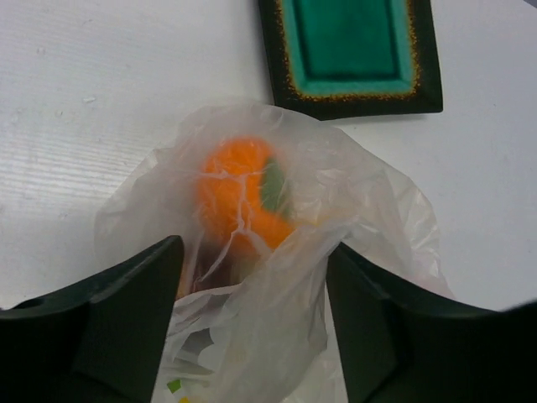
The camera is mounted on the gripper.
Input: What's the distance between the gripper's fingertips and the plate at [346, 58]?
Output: Around 245 mm.
